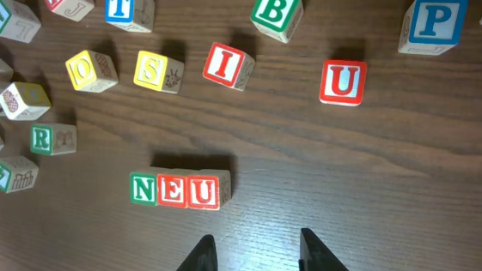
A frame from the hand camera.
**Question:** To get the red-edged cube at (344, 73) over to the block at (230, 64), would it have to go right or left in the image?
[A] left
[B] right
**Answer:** A

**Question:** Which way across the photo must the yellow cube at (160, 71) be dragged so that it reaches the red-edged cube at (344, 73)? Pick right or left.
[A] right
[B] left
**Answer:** A

